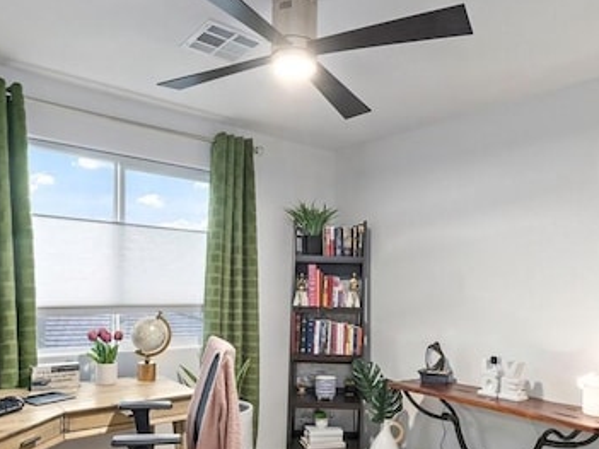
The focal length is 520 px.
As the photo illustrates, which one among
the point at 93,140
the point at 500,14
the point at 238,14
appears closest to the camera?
the point at 238,14

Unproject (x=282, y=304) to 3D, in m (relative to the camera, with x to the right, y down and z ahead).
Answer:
(-0.13, 0.62, 3.94)

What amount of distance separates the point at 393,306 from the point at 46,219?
2338 millimetres

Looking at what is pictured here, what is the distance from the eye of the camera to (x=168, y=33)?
2.46m

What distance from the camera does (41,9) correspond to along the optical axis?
7.55ft

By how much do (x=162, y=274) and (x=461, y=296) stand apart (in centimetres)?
196

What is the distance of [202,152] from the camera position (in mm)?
3635

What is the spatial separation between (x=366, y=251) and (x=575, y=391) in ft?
5.46

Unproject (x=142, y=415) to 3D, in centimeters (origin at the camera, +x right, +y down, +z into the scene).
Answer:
(-68, 84, 222)

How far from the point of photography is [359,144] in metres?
4.19

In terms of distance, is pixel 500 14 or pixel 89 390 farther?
pixel 89 390

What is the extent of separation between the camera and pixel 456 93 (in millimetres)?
3067

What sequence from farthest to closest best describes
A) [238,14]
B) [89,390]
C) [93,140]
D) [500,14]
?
[93,140]
[89,390]
[500,14]
[238,14]

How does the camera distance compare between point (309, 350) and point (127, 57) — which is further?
point (309, 350)

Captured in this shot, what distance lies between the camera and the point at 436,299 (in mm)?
3462

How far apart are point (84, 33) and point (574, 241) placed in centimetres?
266

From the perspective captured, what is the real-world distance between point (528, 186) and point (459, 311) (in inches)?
34.4

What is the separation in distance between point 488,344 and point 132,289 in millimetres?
2258

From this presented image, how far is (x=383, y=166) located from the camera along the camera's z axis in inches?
156

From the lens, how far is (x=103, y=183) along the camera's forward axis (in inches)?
129

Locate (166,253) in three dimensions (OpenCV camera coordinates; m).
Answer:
(-0.88, 0.20, 3.48)

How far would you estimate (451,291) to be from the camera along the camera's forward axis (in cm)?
338

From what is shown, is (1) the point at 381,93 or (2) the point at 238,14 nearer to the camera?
(2) the point at 238,14
